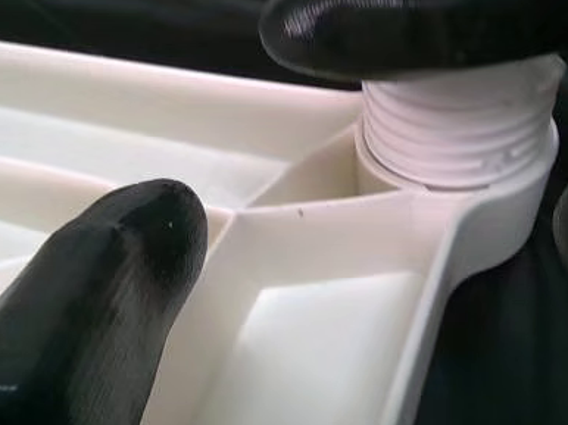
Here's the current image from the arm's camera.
Tell me if the corner socket near 474,219 is nearer to the camera than 200 mm.
[A] Yes [B] No
Answer:
[A]
How far does the point at 328,209 lie from the point of view of this shot?
[A] 66 mm [B] 15 mm [C] 137 mm [D] 32 mm
Answer:
[C]
I want to know how far the corner socket near 474,219 is from the point at 93,225.
[A] 18 mm [B] 87 mm [C] 40 mm [D] 8 mm
Answer:
[B]
Give an estimate of the distance between the point at 395,247 and the point at 122,308.
[A] 79 mm [B] 152 mm
Answer:
[A]
From the point at 495,193, how far is the point at 172,297?
[A] 76 mm [B] 145 mm
Answer:
[A]
Pick the nearer of the point at 93,225 and the point at 543,162.
[A] the point at 543,162 [B] the point at 93,225
Answer:
[B]
Note to self: check how much farther the point at 495,193 is from the camera than the point at 172,297.
[A] 165 mm [B] 63 mm [C] 39 mm [D] 102 mm
Answer:
[C]
From the camera's point of view, is the point at 395,247 or the point at 122,308 farther away?
[A] the point at 395,247 [B] the point at 122,308
Answer:
[A]
